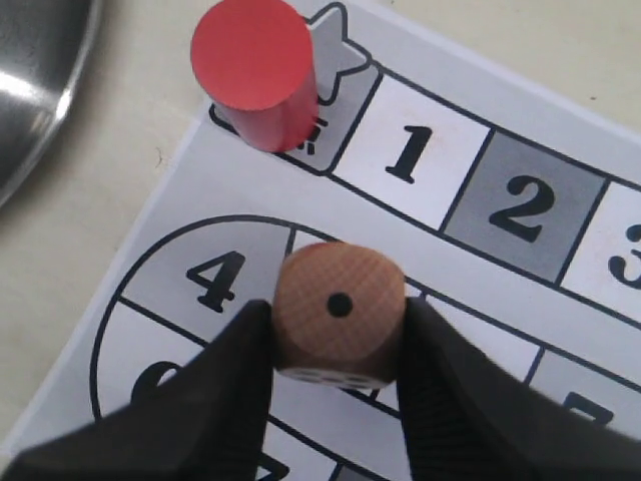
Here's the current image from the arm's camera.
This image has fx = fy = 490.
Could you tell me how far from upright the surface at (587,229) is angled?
90°.
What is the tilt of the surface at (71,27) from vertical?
64°.
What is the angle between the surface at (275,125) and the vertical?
1°.
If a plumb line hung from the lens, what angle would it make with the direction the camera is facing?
3°.
